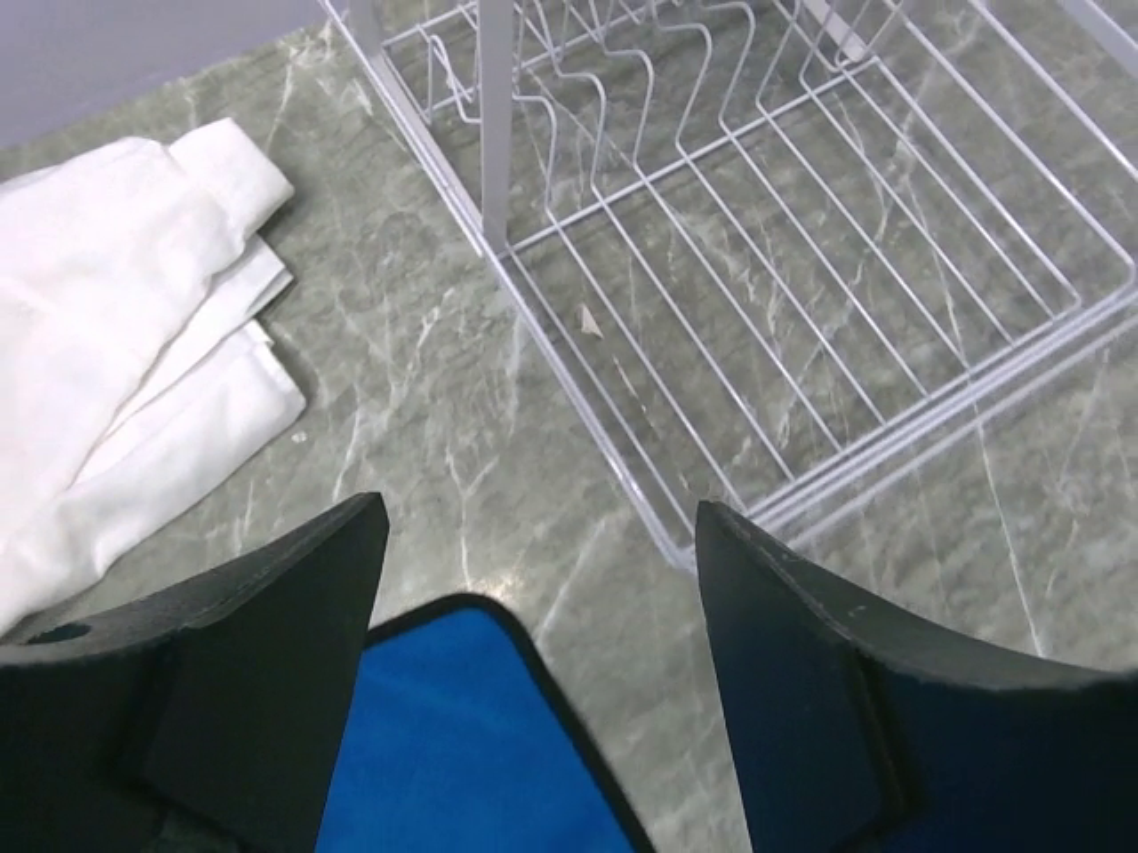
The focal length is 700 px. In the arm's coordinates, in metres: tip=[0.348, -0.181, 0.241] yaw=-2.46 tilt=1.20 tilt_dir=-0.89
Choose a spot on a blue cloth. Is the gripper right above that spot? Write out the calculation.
Blue cloth: pixel (456, 763)
Spot straight below the gripper: (561, 599)
Error right in the image: about -0.051 m
Error up in the image: about -0.079 m
Image right, in the arm's axes = (cos(yaw), sin(yaw)) = (cos(-2.46), sin(-2.46)) = (-0.777, -0.630)
Image up, in the arm's axes = (-sin(yaw), cos(yaw)) = (0.630, -0.777)
Move = error right * image right + error up * image up = -0.051 * (-0.777, -0.630) + (-0.079) * (0.630, -0.777) = (-0.010, 0.094) m
New position = tip + move = (0.348, -0.181) + (-0.010, 0.094) = (0.338, -0.087) m
Length of the move = sqrt((-0.010)^2 + 0.094^2) = 0.095 m
Lined up (within 0.02 m)? 0.095 >= 0.02, so no
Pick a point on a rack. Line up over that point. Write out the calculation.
Rack: pixel (795, 235)
Spot straight below the gripper: (561, 599)
Error right in the image: about 0.139 m
Error up in the image: about 0.216 m
Image right, in the arm's axes = (cos(yaw), sin(yaw)) = (cos(-2.46), sin(-2.46)) = (-0.777, -0.630)
Image up, in the arm's axes = (-sin(yaw), cos(yaw)) = (0.630, -0.777)
Move = error right * image right + error up * image up = 0.139 * (-0.777, -0.630) + 0.216 * (0.630, -0.777) = (0.028, -0.255) m
New position = tip + move = (0.348, -0.181) + (0.028, -0.255) = (0.376, -0.436) m
Length of the move = sqrt(0.028^2 + (-0.255)^2) = 0.257 m
Already lined up (within 0.02 m)? 0.257 >= 0.02, so no
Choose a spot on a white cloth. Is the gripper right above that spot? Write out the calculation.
White cloth: pixel (139, 386)
Spot straight below the gripper: (561, 599)
Error right in the image: about -0.238 m
Error up in the image: about 0.112 m
Image right, in the arm's axes = (cos(yaw), sin(yaw)) = (cos(-2.46), sin(-2.46)) = (-0.777, -0.630)
Image up, in the arm's axes = (-sin(yaw), cos(yaw)) = (0.630, -0.777)
Move = error right * image right + error up * image up = -0.238 * (-0.777, -0.630) + 0.112 * (0.630, -0.777) = (0.255, 0.063) m
New position = tip + move = (0.348, -0.181) + (0.255, 0.063) = (0.603, -0.118) m
Length of the move = sqrt(0.255^2 + 0.063^2) = 0.263 m
Lined up (within 0.02 m)? 0.263 >= 0.02, so no
